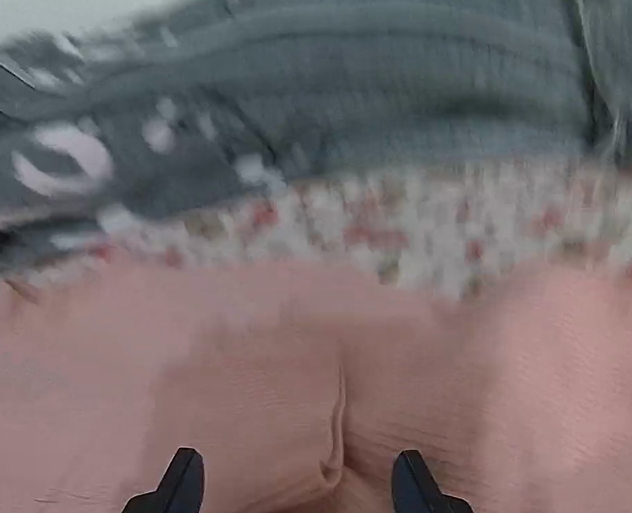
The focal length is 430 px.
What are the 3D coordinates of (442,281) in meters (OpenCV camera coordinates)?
(0.066, 0.012, 0.216)

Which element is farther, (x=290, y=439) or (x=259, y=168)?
(x=259, y=168)

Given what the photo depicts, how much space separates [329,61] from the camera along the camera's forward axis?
0.948ft

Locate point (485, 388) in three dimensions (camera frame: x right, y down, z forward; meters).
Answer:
(0.056, 0.041, 0.126)

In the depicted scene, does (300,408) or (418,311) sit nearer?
(300,408)

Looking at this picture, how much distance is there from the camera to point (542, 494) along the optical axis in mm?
101

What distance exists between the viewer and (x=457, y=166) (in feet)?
1.045

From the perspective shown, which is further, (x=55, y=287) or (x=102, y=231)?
(x=102, y=231)

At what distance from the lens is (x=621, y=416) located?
0.362 ft

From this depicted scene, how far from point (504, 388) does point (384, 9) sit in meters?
0.275

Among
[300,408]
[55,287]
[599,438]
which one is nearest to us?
[599,438]

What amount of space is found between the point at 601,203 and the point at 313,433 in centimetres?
26.8

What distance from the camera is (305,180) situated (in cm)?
32.6

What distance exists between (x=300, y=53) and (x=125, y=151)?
0.513ft

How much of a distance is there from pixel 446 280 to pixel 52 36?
576 millimetres

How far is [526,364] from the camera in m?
0.126

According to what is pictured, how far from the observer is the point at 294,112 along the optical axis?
313 millimetres

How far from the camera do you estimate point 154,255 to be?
12.12 inches

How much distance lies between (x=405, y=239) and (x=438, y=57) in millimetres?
148

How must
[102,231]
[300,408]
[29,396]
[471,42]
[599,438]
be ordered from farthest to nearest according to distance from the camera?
1. [102,231]
2. [471,42]
3. [29,396]
4. [300,408]
5. [599,438]

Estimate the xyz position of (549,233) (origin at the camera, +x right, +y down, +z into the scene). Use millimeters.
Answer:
(146, -21, 240)

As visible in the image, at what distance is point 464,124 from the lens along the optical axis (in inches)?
12.59

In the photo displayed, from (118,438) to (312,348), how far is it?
0.096 metres
